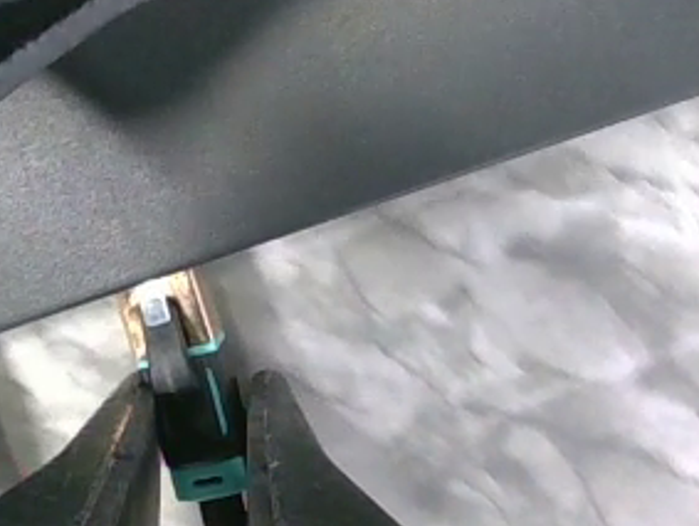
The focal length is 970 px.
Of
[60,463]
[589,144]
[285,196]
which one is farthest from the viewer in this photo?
[589,144]

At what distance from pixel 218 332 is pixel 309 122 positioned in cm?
3.7

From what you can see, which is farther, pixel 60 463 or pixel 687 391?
pixel 687 391

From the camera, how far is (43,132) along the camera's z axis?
11.7cm

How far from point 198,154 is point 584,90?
0.046 m

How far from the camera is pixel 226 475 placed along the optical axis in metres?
0.135

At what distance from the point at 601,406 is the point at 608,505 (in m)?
0.016

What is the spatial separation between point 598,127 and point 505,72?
0.51 inches

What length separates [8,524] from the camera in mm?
83

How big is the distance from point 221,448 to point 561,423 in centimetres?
5.3

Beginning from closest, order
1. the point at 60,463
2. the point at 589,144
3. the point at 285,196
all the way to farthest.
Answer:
the point at 60,463
the point at 285,196
the point at 589,144

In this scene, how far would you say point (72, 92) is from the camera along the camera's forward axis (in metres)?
0.116

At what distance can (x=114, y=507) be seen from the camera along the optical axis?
0.089 m

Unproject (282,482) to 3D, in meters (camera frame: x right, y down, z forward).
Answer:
(-0.007, 0.022, 0.096)

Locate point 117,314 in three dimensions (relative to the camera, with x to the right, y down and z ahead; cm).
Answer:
(-3.6, 0.8, 14.8)

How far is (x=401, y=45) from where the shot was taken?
11.5 cm

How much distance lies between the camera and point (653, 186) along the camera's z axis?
144 millimetres

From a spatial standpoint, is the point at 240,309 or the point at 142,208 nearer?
the point at 142,208

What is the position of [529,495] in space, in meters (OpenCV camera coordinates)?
(0.028, 0.036, 0.155)

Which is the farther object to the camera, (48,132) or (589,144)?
(589,144)

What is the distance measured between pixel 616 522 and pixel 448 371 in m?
0.036

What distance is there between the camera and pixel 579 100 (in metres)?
0.117

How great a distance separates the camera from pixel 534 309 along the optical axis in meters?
0.148
